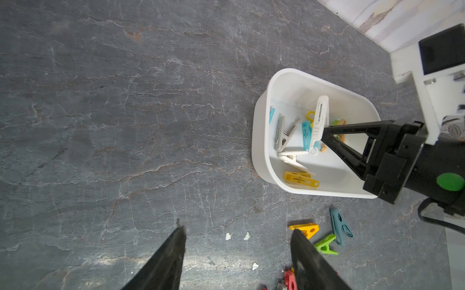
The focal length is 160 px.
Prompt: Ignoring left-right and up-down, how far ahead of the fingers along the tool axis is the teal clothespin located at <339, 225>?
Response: 13.3 cm

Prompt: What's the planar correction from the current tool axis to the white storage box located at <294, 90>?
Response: 9.7 cm to the right, 4.1 cm up

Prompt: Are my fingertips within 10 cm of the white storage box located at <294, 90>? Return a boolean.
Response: false

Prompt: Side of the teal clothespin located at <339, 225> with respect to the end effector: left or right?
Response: right

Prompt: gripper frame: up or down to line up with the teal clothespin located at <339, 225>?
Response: down

